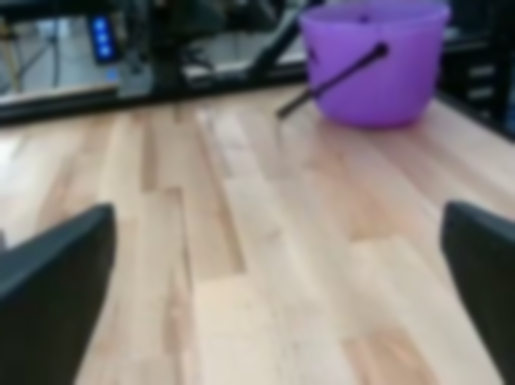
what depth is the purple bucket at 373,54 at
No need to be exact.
52 cm
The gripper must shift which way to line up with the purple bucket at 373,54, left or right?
right
